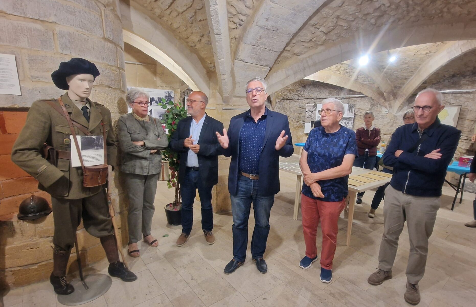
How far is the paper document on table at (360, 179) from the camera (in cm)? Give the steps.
Edge pixels: (348, 177), (376, 180)
Actual size ≈ 37.2 cm
Size in the image = √((376 − 348)² + (180 − 177)²) = 28 px
Focal length ≈ 220 px
Depth = focal length × actual size / size in the image = 220 × 37.2 / 28 = 292.3 cm
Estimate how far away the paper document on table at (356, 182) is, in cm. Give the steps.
Edge pixels: (348, 179), (365, 184)
Actual size ≈ 22.1 cm
Size in the image = √((365 − 348)² + (184 − 179)²) = 18 px
Depth = focal length × actual size / size in the image = 220 × 22.1 / 18 = 270.1 cm
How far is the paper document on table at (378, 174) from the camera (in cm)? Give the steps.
Edge pixels: (369, 171), (391, 176)
Actual size ≈ 34.4 cm
Size in the image = √((391 − 369)² + (176 − 171)²) = 23 px
Depth = focal length × actual size / size in the image = 220 × 34.4 / 23 = 329.0 cm
